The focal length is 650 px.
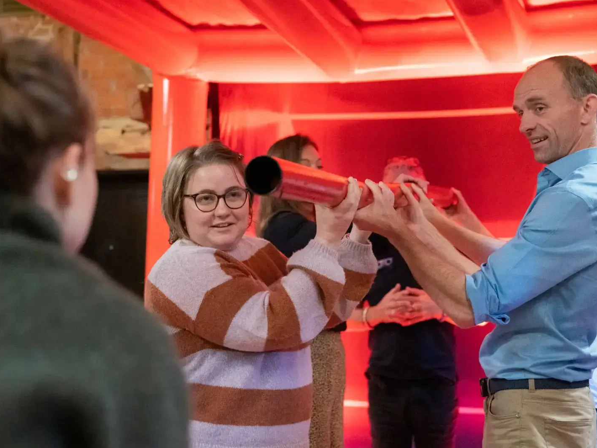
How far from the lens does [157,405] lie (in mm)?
564

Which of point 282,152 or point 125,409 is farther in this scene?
point 282,152

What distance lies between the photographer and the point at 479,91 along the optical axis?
3.28 meters

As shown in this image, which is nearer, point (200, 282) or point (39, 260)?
point (39, 260)

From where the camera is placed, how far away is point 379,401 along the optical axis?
2.36 metres

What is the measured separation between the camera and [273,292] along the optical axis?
49.5 inches

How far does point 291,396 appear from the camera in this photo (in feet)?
4.43

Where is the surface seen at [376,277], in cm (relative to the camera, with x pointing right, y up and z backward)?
(30, -20, -250)

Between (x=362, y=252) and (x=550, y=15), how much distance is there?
1858 millimetres

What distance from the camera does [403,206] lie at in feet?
5.32

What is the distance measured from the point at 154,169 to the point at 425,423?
1572 millimetres

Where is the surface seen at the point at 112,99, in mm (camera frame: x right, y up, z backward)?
(-1357, 909, -4746)

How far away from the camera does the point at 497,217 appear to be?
3259mm

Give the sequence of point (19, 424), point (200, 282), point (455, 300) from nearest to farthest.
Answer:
point (19, 424), point (200, 282), point (455, 300)

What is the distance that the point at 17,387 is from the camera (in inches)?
19.7

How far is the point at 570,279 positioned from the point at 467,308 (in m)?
0.23

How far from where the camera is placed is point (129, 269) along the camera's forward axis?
16.0 ft

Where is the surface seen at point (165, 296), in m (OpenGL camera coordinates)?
(-0.27, -0.14, -1.30)

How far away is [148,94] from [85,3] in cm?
217

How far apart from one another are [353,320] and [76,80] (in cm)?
198

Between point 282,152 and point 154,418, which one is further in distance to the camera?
point 282,152

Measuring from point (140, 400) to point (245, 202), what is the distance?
0.91 meters

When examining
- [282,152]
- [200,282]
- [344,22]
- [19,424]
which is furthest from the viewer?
[344,22]
